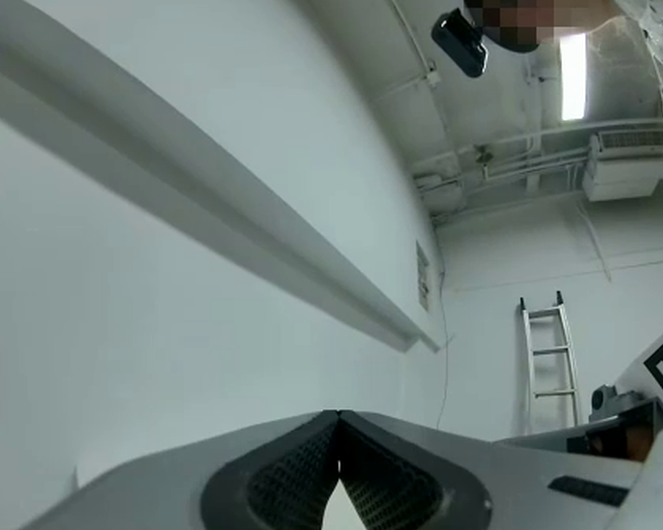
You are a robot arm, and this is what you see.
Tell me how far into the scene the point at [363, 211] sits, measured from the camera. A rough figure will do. Depth: 117cm.
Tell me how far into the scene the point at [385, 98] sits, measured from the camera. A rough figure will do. Depth: 193cm.
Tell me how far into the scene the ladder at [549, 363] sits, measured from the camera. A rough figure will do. Depth: 168cm.
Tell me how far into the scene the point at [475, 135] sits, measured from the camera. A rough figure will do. Depth: 217cm.
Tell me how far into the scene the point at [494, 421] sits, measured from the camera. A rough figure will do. Depth: 168cm.
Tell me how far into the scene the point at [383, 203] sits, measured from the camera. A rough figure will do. Depth: 148cm.
